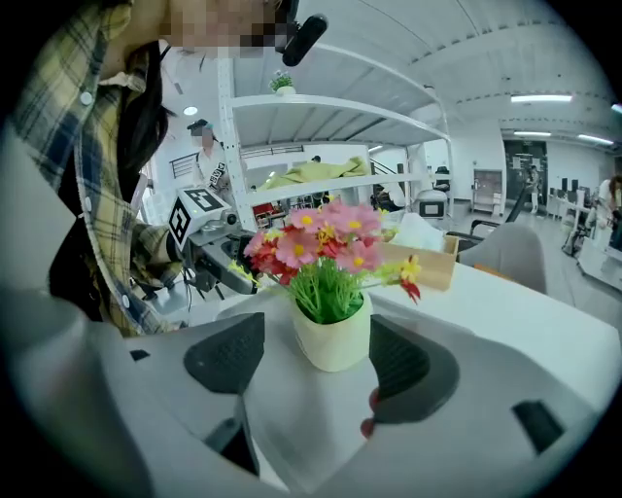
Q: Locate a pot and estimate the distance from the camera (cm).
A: <334, 340>, 14.0 cm
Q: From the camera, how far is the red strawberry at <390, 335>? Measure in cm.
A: I'd need a view that shows the red strawberry, and this one doesn't.
